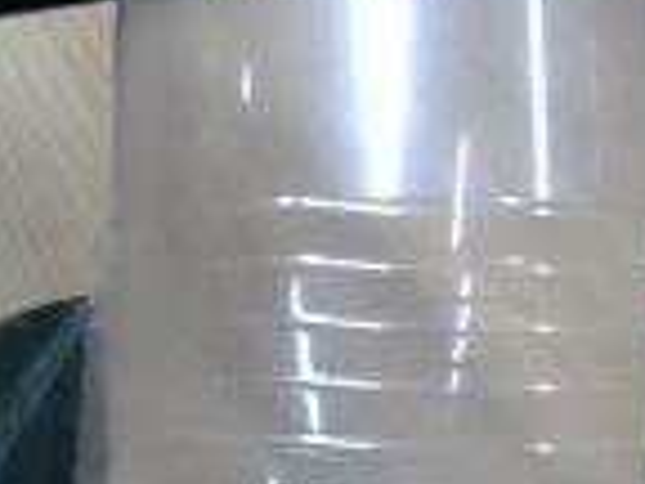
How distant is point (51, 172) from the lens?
1.106 ft

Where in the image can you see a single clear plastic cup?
(405, 127)

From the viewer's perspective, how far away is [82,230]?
0.32 meters

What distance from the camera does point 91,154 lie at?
13.72 inches

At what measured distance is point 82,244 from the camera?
0.31 m
